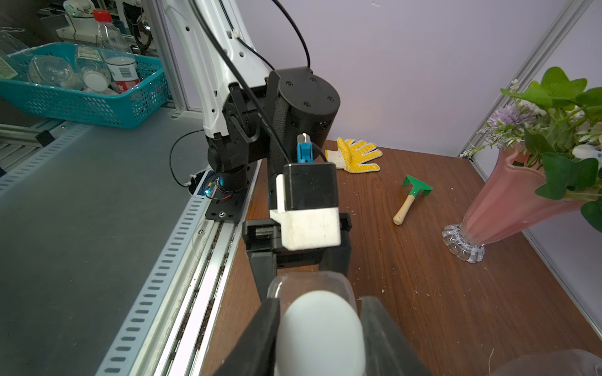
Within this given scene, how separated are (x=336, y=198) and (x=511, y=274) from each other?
574 mm

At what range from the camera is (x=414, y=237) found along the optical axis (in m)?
0.50

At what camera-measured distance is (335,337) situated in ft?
0.25

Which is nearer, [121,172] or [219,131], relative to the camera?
[219,131]

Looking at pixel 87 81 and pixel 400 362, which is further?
pixel 87 81

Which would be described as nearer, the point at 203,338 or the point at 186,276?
the point at 203,338

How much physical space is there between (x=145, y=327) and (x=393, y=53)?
77.3cm

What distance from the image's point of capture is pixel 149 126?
0.65 meters

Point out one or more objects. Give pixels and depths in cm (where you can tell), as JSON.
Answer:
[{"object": "white cap", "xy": [321, 338], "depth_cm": 7.4}, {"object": "clear bottle", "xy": [280, 286]}]

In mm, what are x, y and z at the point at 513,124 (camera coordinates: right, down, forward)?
(327, -100, 343)

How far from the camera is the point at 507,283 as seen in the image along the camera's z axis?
45.5cm

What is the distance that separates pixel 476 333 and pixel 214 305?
1.512 ft

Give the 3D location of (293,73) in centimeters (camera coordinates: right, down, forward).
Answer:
(-1.7, -10.5, 20.4)

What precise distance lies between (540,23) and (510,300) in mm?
637

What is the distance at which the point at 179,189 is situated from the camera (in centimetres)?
50.5

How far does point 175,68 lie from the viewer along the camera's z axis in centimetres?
63.9

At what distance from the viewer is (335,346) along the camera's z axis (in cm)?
7.4

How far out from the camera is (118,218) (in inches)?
17.02
